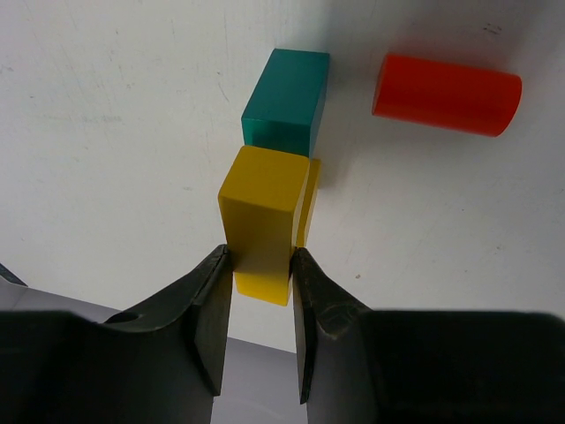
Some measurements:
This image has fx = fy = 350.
[request] Depth reading at the point at x=500, y=252 (centimetres)? Number only.
[reply] 22.3
[request] Give an estimate of the distance between the point at x=243, y=250 and the point at x=500, y=252. I need it in centimetres. Number only.
[reply] 18.2
[request] Find the distance between the point at x=243, y=250 and the camera. I need it in centimetres. Number only.
[reply] 13.2
[request] What distance separates the point at x=418, y=55 from the camera (centimetres)? Number only.
[reply] 14.0
[request] Estimate the distance between the camera and the point at x=35, y=192. I need it in centimetres. Number only.
[reply] 29.7
[request] Compute the norm of the vector from the point at x=418, y=55 to the point at x=267, y=87. I need it in centimetres. Number only.
[reply] 6.4
[request] What's the distance between the point at x=333, y=277 and the point at x=35, y=192 (centimetres)? Number only.
[reply] 26.7
